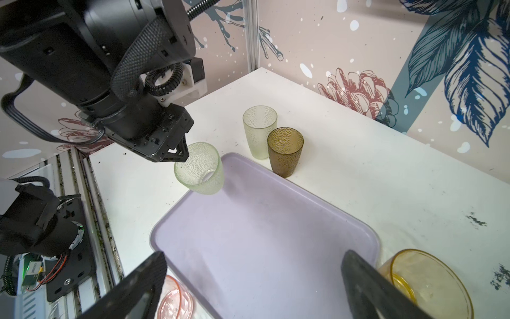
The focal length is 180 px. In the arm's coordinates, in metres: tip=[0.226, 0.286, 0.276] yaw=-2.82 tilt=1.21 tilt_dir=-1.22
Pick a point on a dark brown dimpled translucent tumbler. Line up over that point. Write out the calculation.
Dark brown dimpled translucent tumbler: at (285, 141)
Where the gripper would land: (264, 306)
Error right in the image ≈ 0.065 m
Error up in the image ≈ 0.285 m
Image right, in the arm's axes = (cos(yaw), sin(yaw)) = (cos(-2.82), sin(-2.82)) = (-0.949, -0.316)
Image up, in the arm's axes = (-sin(yaw), cos(yaw)) = (0.316, -0.949)
Move = error right · image right + error up · image up = 0.065 · (-0.949, -0.316) + 0.285 · (0.316, -0.949) = (0.028, -0.291) m
New position = tip + move = (0.226, 0.286) + (0.028, -0.291) = (0.254, -0.005) m
Distance to move = √(0.028² + (-0.291)²) = 0.292 m
Lined up already (within 0.02 m)? 0.292 ≥ 0.02, so no
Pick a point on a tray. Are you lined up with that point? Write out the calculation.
Tray: at (254, 244)
Where the gripper would land: (264, 306)
Error right in the image ≈ -0.015 m
Error up in the image ≈ 0.090 m
Image right, in the arm's axes = (cos(yaw), sin(yaw)) = (cos(-2.82), sin(-2.82)) = (-0.949, -0.316)
Image up, in the arm's axes = (-sin(yaw), cos(yaw)) = (0.316, -0.949)
Move = error right · image right + error up · image up = -0.015 · (-0.949, -0.316) + 0.090 · (0.316, -0.949) = (0.043, -0.081) m
New position = tip + move = (0.226, 0.286) + (0.043, -0.081) = (0.269, 0.205) m
Distance to move = √(0.043² + (-0.081)²) = 0.092 m
Lined up (within 0.02 m)? 0.092 ≥ 0.02, so no
